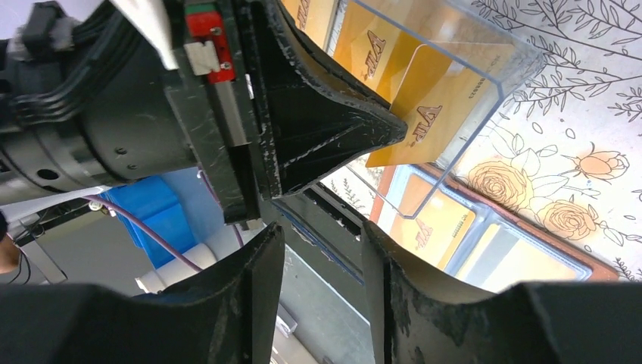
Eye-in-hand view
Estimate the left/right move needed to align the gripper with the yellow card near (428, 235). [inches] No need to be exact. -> 3 in right.
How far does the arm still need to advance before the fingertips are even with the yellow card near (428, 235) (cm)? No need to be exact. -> Approximately 6 cm.
